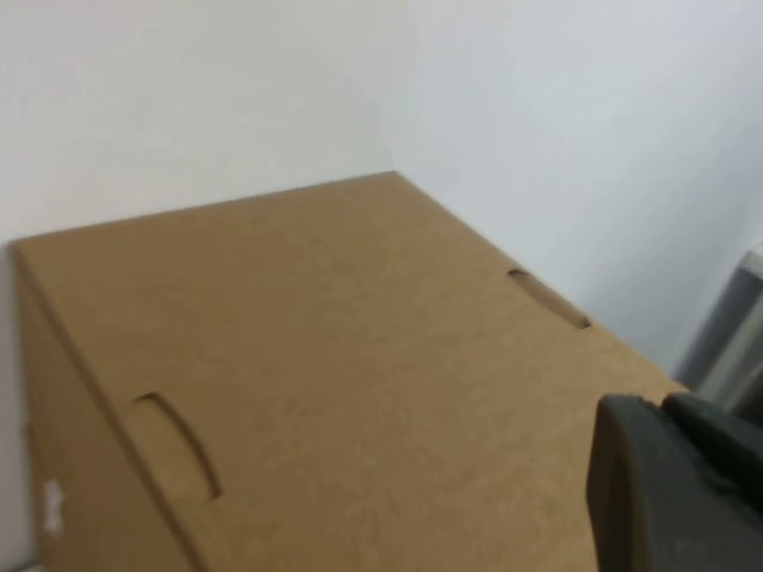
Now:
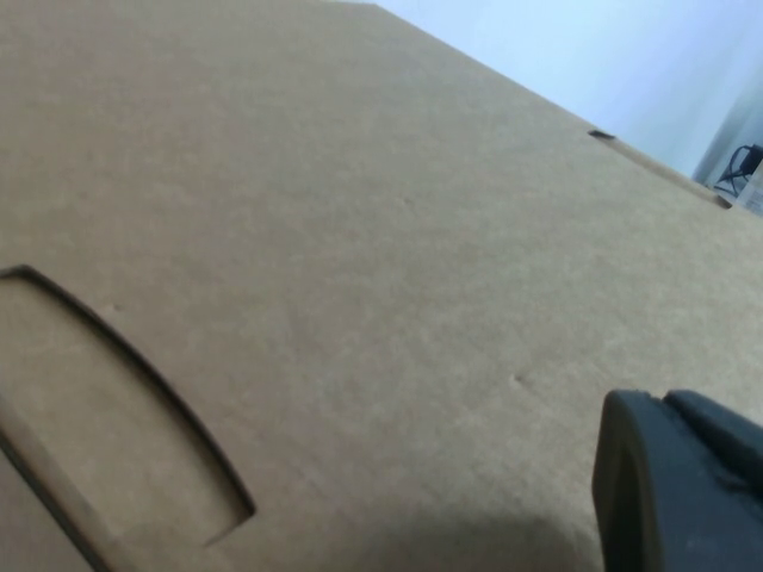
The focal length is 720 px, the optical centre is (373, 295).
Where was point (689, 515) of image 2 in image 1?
on the gripper
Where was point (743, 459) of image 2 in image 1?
on the gripper
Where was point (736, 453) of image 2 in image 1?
on the gripper
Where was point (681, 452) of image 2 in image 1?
on the gripper
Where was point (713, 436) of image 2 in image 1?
on the gripper
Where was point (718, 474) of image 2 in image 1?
on the gripper
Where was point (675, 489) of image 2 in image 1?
on the gripper
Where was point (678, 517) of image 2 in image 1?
on the gripper
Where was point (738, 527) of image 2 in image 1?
on the gripper
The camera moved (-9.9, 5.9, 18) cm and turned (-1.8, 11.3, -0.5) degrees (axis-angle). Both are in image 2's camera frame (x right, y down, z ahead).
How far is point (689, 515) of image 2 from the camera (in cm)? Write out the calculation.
Same point in image 1: it moves with the camera, so can't triangulate
Estimated depth ≈ 7.6 cm
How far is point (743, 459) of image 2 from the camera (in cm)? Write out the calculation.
Same point in image 1: it moves with the camera, so can't triangulate
Estimated depth ≈ 8.9 cm
